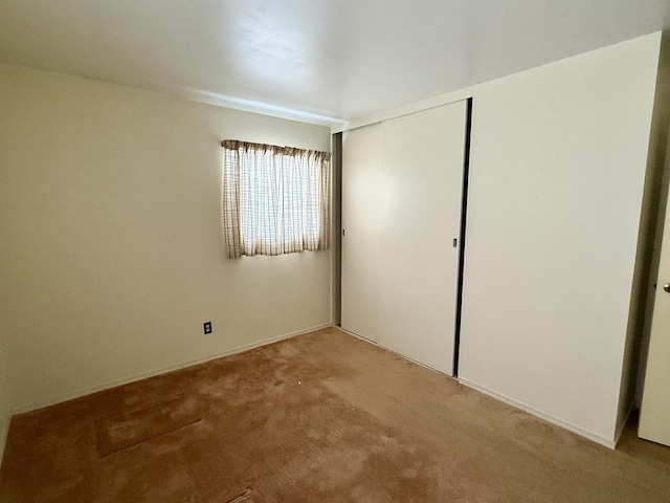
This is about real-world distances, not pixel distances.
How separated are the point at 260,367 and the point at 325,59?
249 cm

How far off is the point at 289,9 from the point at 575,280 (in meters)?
2.20

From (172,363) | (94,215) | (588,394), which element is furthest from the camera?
(172,363)

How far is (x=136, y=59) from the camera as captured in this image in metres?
2.07

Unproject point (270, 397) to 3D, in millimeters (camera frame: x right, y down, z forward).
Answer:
(-486, 1101, 2529)

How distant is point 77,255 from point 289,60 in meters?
2.03

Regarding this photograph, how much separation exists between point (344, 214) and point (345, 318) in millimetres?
1201

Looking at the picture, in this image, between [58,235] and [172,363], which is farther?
[172,363]

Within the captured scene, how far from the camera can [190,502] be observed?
1.63 meters

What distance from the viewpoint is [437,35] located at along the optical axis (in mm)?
1757

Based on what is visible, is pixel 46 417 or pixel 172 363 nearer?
pixel 46 417

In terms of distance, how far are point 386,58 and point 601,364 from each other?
7.38 ft

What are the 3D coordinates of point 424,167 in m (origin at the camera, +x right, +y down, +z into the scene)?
(0.77, -0.72, 2.88)

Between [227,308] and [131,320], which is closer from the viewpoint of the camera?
[131,320]

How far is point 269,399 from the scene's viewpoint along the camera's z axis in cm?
250

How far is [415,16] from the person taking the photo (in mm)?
1582

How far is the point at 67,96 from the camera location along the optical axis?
2.33 metres

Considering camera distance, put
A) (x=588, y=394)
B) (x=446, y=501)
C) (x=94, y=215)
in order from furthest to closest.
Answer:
1. (x=94, y=215)
2. (x=588, y=394)
3. (x=446, y=501)

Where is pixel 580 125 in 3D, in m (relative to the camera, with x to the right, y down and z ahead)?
(1.46, -0.75, 2.00)

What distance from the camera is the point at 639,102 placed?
180 cm

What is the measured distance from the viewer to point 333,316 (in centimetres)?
407

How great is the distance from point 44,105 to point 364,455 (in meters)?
3.05

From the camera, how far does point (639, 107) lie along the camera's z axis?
70.8 inches
